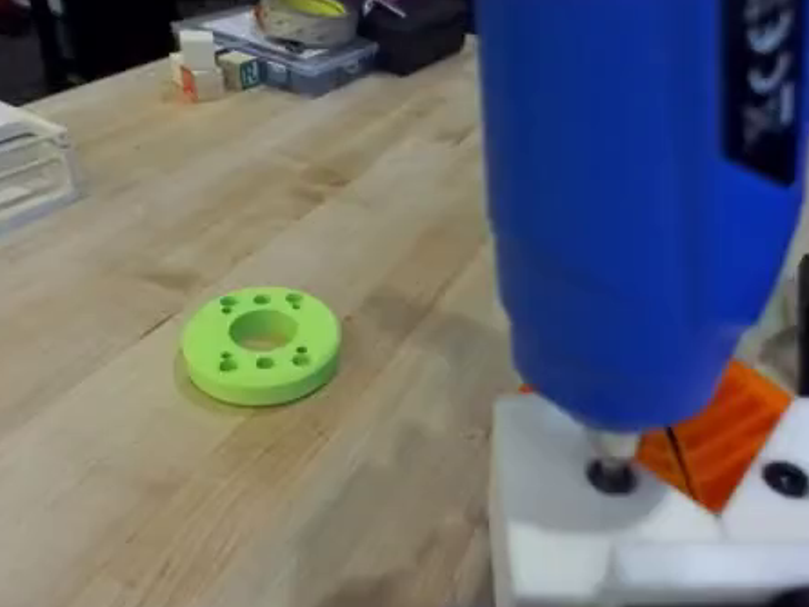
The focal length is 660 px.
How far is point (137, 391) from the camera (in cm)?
35.9
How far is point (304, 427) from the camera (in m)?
0.354
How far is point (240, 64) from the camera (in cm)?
68.4
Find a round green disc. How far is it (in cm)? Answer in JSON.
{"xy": [262, 333], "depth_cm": 39.8}
